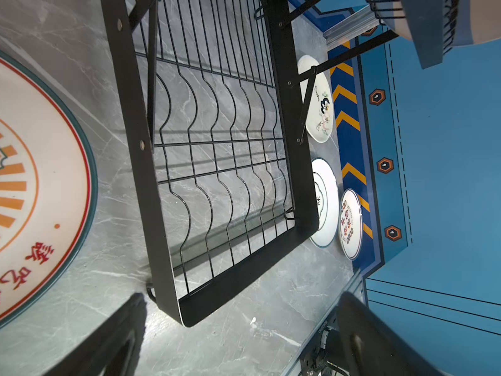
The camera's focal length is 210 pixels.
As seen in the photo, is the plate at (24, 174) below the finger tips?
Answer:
no
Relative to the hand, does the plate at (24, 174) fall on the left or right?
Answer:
left
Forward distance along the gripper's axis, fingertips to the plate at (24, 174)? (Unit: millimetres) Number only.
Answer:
96
